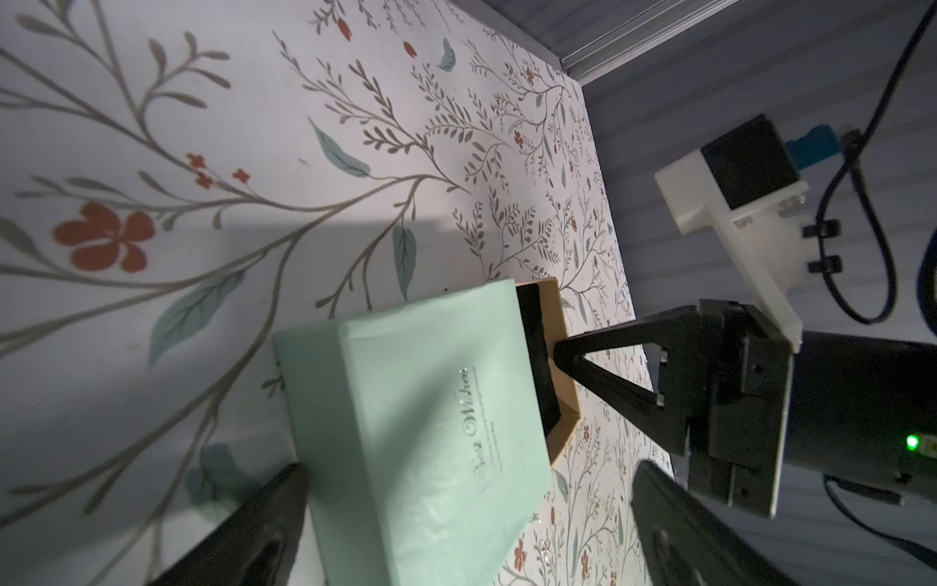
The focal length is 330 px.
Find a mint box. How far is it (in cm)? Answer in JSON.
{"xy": [470, 452], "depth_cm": 10.3}
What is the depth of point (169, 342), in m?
0.08
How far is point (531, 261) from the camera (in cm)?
25.9
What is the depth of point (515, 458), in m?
0.12
